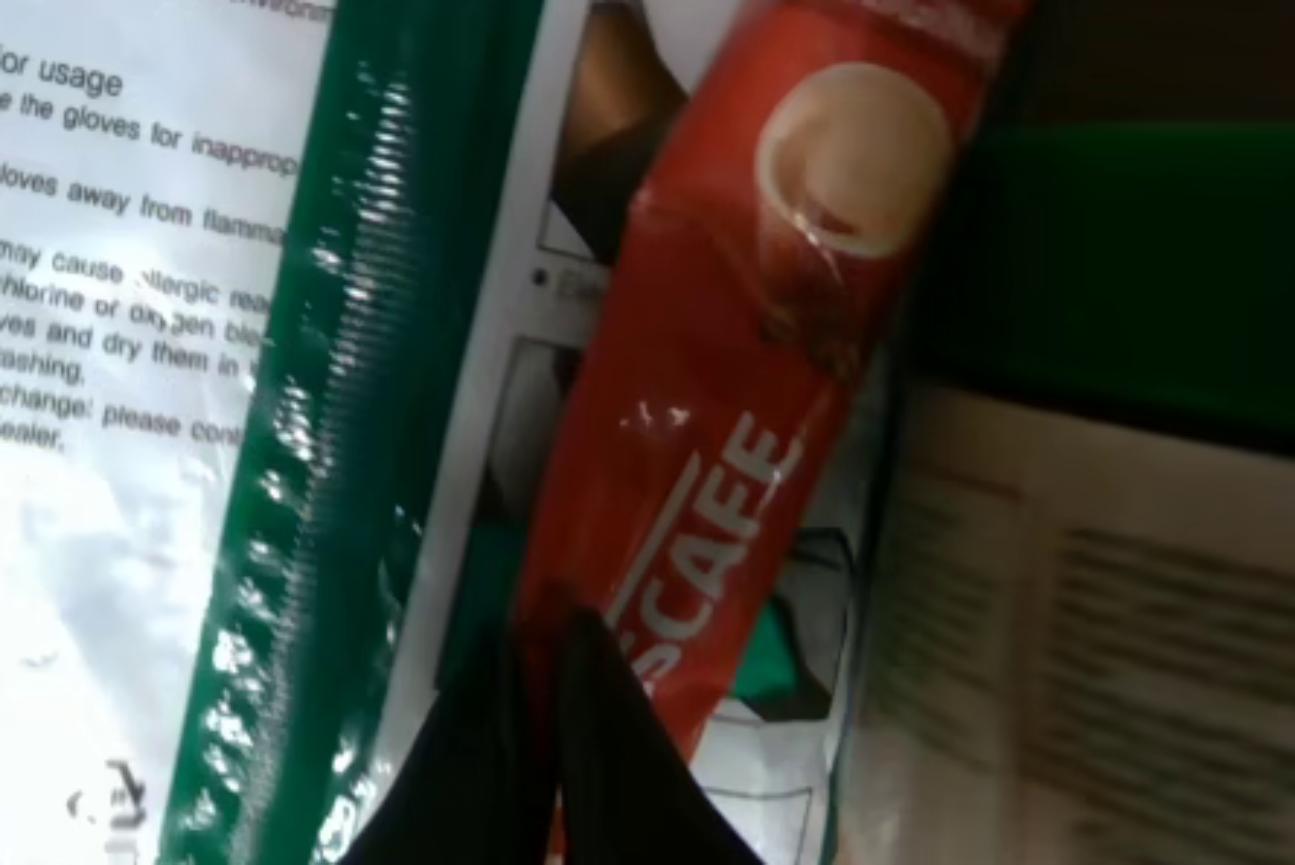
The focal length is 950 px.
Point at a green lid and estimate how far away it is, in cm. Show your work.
Position in the image: (1188, 281)
Endpoints: (1185, 432), (1189, 129)
Apparent span = sqrt((1189 - 1185)^2 + (432 - 129)^2) = 303 px
Physical span: about 2.5 cm
Depth = focal length * physical span / apparent span = 950 * 2.5 / 303 = 7.8 cm
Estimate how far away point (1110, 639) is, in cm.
7.9
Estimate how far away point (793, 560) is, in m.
0.104
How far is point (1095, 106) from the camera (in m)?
0.124
